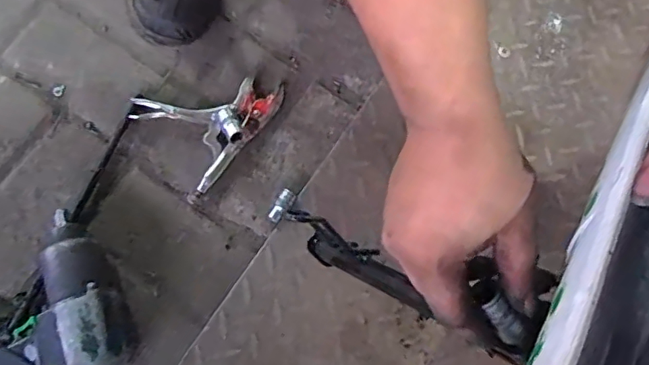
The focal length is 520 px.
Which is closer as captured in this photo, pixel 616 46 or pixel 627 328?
pixel 627 328

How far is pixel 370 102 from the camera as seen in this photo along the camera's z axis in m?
0.66

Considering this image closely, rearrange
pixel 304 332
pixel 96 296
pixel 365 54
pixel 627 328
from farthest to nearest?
pixel 365 54 → pixel 304 332 → pixel 96 296 → pixel 627 328

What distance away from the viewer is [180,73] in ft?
2.14

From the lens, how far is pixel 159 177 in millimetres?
622

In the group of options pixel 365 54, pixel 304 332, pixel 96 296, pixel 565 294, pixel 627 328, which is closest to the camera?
pixel 627 328

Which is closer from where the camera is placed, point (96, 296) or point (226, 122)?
point (96, 296)

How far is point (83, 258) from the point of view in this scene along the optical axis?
1.775ft

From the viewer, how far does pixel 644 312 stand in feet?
0.71

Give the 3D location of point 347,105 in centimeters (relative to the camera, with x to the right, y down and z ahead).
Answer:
(2.9, -9.7, 65.9)

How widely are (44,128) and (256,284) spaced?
0.31 m

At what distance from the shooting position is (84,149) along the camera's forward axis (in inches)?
24.47

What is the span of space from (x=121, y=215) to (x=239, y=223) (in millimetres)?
136

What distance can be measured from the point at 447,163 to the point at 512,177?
0.04 meters

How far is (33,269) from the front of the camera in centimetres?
58.1

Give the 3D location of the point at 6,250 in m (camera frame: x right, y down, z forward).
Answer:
(-0.351, 0.075, 0.578)

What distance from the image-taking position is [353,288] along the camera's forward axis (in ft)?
1.99

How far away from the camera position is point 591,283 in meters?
0.23

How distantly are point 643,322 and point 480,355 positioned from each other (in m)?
0.40

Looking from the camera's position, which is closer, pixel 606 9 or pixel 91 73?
pixel 91 73

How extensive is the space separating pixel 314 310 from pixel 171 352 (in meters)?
0.16

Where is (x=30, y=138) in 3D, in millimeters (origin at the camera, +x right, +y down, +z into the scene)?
(-347, -52, 618)

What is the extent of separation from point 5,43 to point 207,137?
0.28 meters
